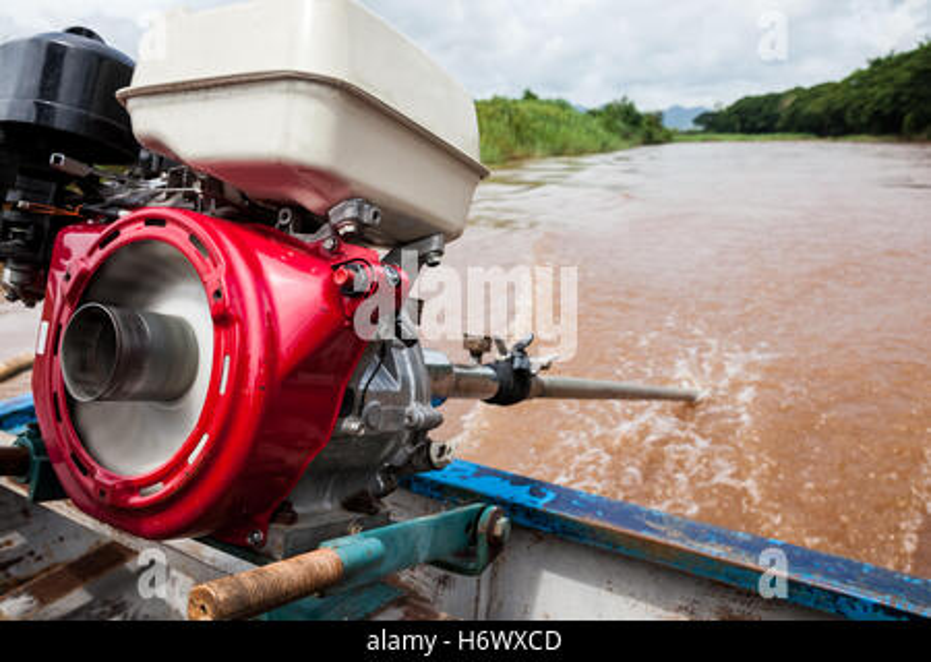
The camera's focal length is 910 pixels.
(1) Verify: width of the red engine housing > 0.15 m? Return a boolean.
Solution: true
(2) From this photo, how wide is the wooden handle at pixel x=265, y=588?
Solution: about 0.036 m
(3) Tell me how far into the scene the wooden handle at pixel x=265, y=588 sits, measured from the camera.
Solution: about 0.763 m
